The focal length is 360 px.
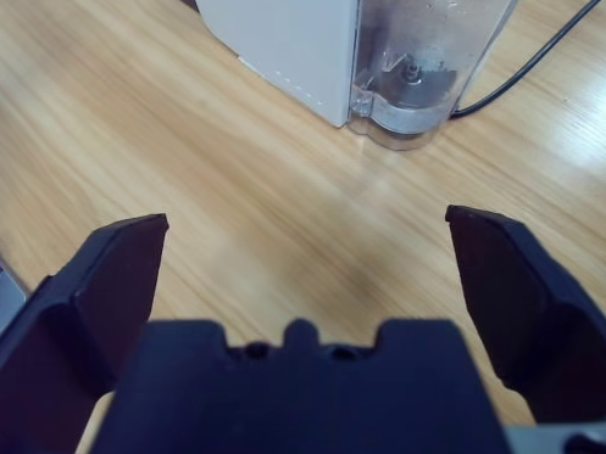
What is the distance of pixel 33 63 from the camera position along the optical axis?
14.23 inches

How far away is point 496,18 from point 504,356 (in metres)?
0.19

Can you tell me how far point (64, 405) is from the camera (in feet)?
0.24

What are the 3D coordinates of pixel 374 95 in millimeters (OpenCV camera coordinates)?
(52, -95, 265)

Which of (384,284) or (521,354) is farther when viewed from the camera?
(384,284)

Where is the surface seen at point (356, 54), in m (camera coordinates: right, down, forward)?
(0.035, -0.112, 0.238)

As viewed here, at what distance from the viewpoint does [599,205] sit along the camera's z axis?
0.28m

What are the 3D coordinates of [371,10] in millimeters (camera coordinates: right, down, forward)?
(38, -120, 204)

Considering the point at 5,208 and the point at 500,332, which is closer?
the point at 500,332

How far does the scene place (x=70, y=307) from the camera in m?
0.07

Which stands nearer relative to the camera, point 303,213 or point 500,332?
point 500,332

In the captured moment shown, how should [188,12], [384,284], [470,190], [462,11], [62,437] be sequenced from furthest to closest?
[188,12]
[470,190]
[384,284]
[462,11]
[62,437]

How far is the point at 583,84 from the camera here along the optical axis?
0.32 m

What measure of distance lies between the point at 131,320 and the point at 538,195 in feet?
1.00

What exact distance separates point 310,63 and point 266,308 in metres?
0.18

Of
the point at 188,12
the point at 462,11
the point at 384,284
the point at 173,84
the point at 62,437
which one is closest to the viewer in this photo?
the point at 62,437

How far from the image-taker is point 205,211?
29.8cm

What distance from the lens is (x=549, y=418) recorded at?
0.08 m

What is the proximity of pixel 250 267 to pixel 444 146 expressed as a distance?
0.19 meters

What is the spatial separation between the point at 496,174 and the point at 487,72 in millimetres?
101

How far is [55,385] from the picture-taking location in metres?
0.07

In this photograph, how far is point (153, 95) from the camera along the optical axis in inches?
13.38
